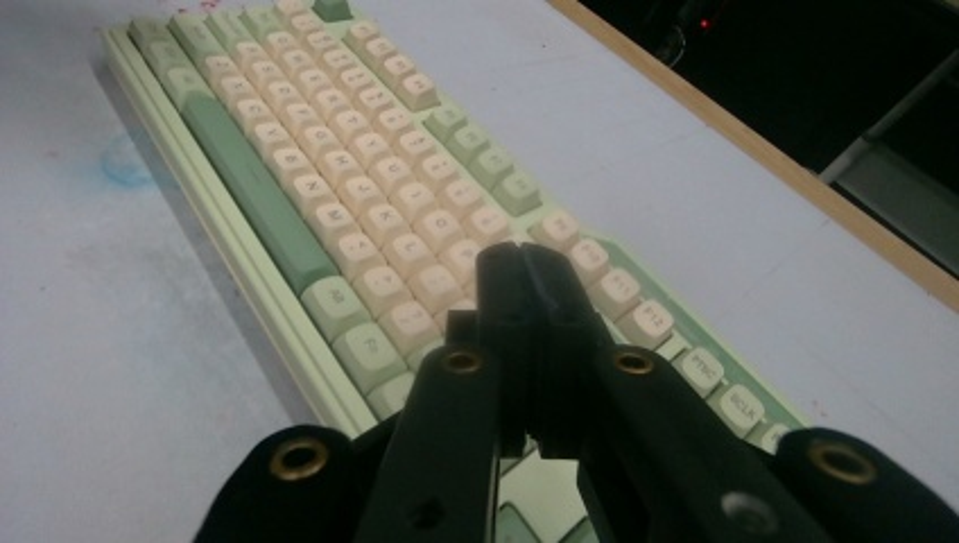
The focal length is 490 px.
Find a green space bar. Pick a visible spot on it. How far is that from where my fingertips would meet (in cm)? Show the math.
Where the fingertips would meet: pixel (517, 300), depth ≈ 11.2 cm
Green space bar: pixel (295, 250), depth ≈ 18.7 cm
Forward = object depth - fingertip depth = 18.7 - 11.2 = 7.5 cm
Right of the fingertips ≈ -7.9 cm
Down from the fingertips ≈ -1.5 cm
Distance = √(forward² + right² + down²) = √(7.5² + (-7.9)² + (-1.5)²) = 11.0 cm
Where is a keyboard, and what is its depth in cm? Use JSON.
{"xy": [353, 186], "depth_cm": 21.4}
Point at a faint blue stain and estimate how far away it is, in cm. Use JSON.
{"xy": [125, 168], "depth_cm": 22.4}
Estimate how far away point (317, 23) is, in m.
0.28
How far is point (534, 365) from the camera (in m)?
0.08
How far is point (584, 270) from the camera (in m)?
0.21
